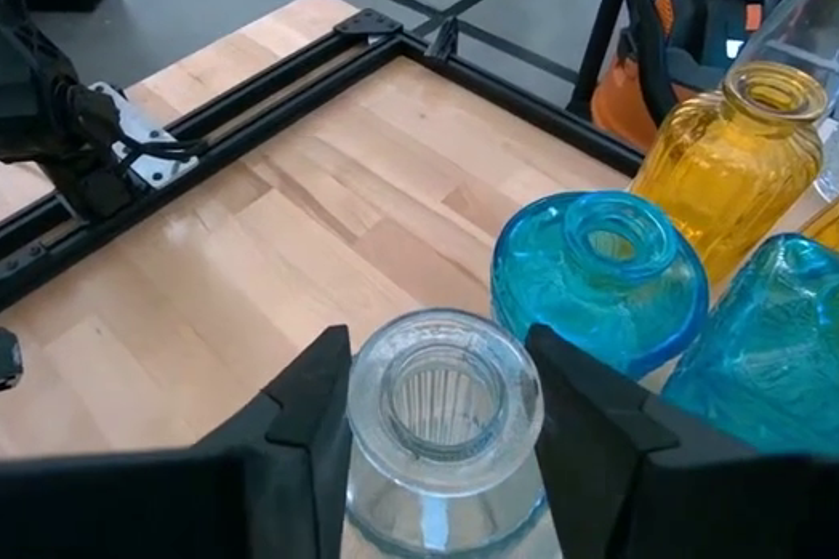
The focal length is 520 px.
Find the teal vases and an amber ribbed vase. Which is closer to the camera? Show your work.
Teal vases: pixel (607, 282), depth ≈ 15.5 cm
Amber ribbed vase: pixel (724, 149), depth ≈ 19.8 cm
Comparison: 15.5 < 19.8
Answer: teal vases
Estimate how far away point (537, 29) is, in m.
2.19
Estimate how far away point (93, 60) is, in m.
2.16
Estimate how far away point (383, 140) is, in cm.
53.7
